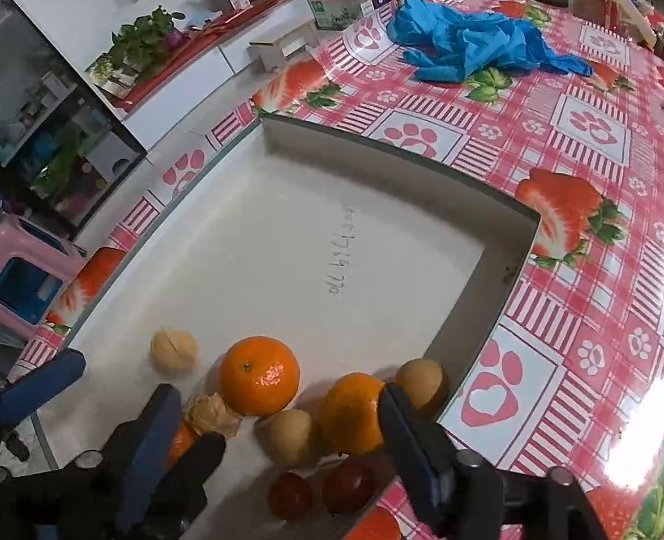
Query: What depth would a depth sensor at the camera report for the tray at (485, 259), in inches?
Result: 7.2
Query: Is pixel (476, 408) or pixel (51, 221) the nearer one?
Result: pixel (476, 408)
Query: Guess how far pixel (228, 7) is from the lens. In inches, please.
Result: 51.5
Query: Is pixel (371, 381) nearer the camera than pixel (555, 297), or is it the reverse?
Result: pixel (371, 381)
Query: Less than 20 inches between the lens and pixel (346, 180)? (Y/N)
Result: Y.
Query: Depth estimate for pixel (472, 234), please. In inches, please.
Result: 7.5
